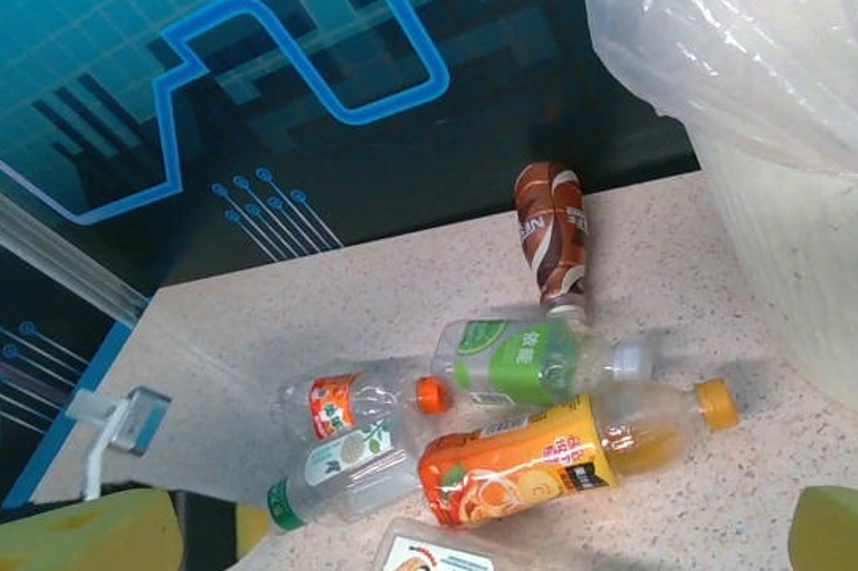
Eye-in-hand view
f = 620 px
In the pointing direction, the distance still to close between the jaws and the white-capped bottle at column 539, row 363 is 295 mm.
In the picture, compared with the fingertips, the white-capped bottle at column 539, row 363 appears higher.
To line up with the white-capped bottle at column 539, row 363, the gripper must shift right.
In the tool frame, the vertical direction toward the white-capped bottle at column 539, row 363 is down.
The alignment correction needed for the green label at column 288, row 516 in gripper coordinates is 144 mm left and 295 mm down.
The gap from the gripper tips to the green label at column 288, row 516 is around 432 mm.
